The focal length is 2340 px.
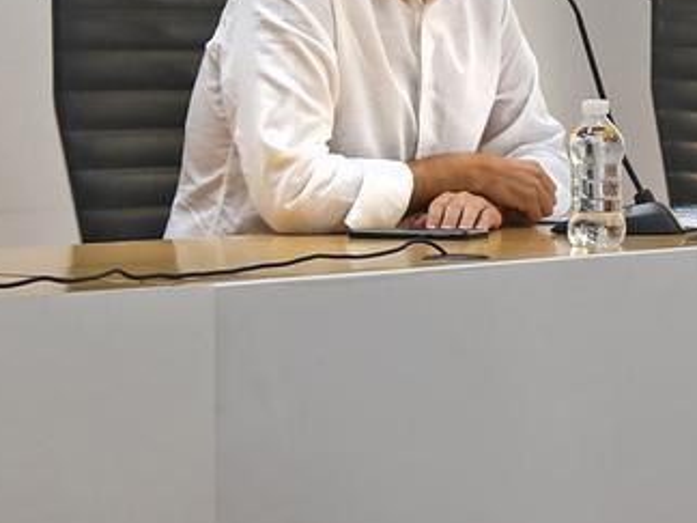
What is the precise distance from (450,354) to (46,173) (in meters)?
2.15

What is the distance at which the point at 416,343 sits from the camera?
1695 mm

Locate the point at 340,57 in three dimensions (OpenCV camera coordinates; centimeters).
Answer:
(-1, -24, 282)

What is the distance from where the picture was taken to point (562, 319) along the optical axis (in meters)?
1.79

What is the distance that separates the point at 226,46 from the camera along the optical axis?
281cm

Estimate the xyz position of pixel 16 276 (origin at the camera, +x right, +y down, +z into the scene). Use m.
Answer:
(-0.24, 0.01, 1.74)

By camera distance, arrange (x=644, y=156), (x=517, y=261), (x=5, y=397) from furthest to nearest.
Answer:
(x=644, y=156) → (x=517, y=261) → (x=5, y=397)

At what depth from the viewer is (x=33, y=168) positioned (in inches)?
148

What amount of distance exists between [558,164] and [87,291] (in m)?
1.54

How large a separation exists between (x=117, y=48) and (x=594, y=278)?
4.43 feet

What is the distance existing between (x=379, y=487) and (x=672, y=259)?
0.35m

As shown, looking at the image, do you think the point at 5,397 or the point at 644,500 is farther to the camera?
the point at 644,500

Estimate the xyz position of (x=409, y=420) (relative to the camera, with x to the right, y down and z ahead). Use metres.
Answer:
(0.04, 0.11, 1.68)

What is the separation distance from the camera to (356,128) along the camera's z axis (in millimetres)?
2849

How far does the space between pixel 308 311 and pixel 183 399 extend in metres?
0.12

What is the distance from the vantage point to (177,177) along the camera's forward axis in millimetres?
3086

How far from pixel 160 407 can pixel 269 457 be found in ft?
0.32

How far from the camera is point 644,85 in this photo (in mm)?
4718

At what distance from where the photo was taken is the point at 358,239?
219cm

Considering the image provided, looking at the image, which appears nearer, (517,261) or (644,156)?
(517,261)

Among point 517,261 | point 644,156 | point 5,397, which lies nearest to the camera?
point 5,397

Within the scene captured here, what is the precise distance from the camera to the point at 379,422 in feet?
5.46

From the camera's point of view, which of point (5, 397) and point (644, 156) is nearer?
point (5, 397)
